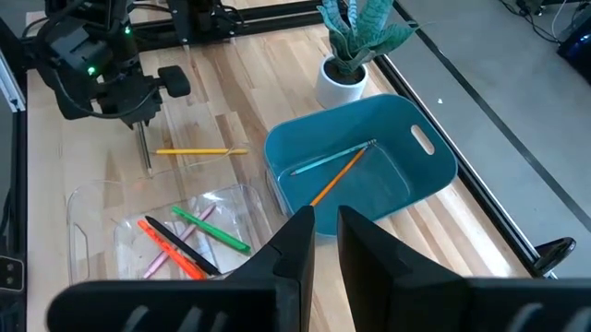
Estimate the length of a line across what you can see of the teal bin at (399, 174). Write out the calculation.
Real span ≈ 20.8 cm
Edges: (341, 106), (380, 218)
Apparent span = √((380 − 341)² + (218 − 106)²) = 119 px
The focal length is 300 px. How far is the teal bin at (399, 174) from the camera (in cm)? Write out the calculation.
Distance from the camera = focal length × real span / apparent span = 300 × 20.8 / 119 = 52.4 cm
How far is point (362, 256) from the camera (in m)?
0.076
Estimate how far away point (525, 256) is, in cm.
51.4
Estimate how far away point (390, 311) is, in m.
0.061
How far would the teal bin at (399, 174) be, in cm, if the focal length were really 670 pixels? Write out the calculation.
Distance from the camera = focal length × real span / apparent span = 670 × 20.8 / 119 = 117.1 cm
